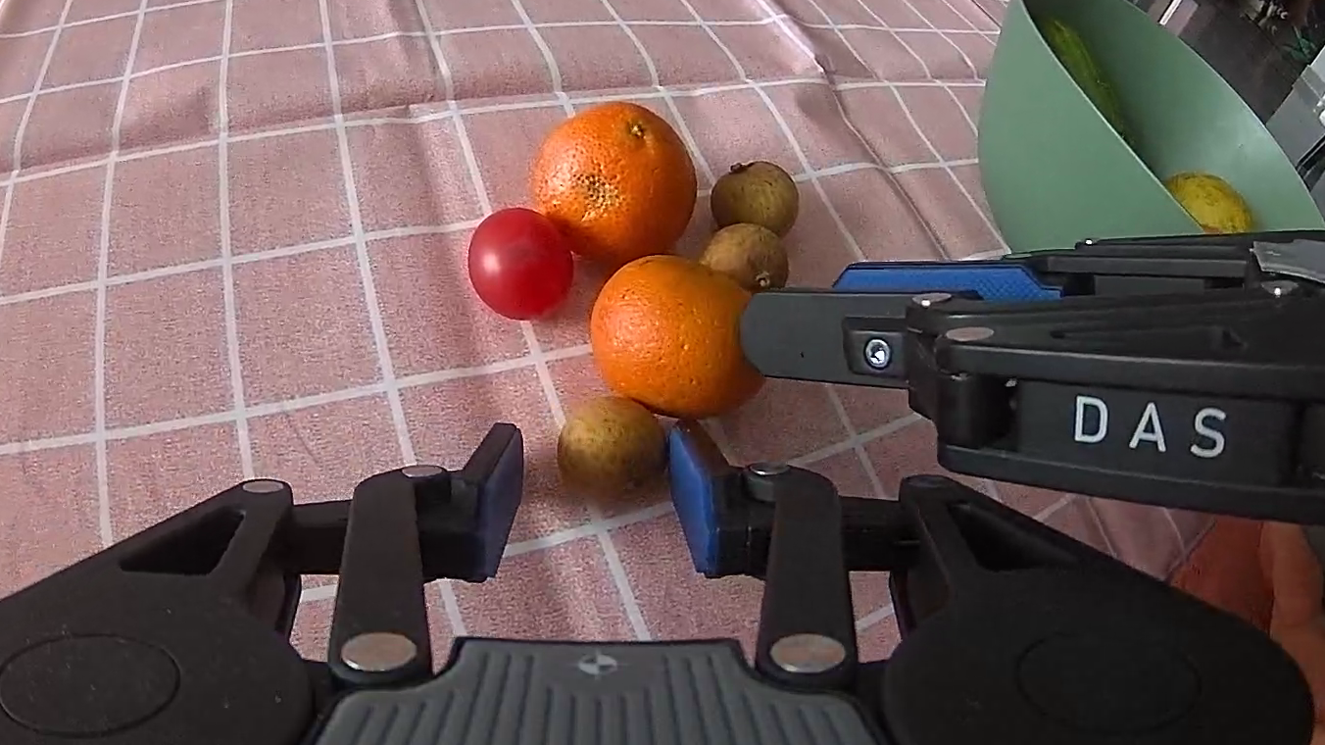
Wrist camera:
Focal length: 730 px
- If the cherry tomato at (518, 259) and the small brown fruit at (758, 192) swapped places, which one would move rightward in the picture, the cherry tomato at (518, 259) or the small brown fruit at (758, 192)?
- The cherry tomato.
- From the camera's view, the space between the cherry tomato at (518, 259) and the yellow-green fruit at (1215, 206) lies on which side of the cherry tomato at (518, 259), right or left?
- Right.
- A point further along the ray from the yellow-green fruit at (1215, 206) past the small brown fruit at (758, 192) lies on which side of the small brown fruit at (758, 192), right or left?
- Left.
